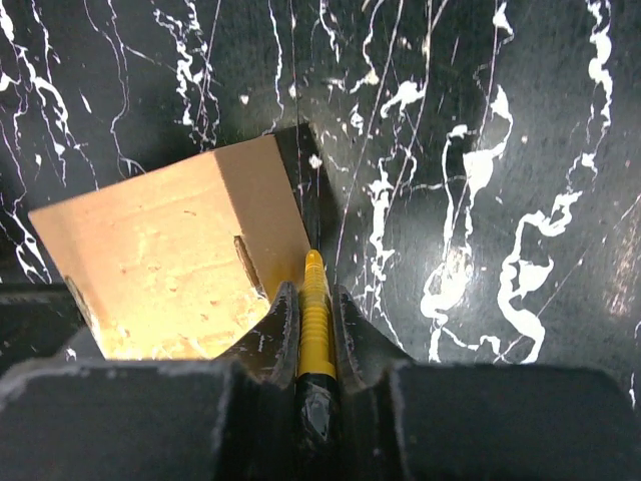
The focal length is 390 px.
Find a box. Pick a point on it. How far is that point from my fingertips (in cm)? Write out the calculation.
Where the fingertips would meet: at (319, 296), depth ≈ 14.9 cm
Box: at (172, 258), depth ≈ 17.6 cm
Forward = object depth − fingertip depth = 17.6 − 14.9 = 2.7 cm
Right of the fingertips ≈ -6.7 cm
Down from the fingertips ≈ -1.3 cm
Distance = √(forward² + right² + down²) = √(2.7² + (-6.7)² + (-1.3)²) = 7.3 cm
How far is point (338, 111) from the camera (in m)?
0.193
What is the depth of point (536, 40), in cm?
16.1
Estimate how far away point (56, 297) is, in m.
0.201
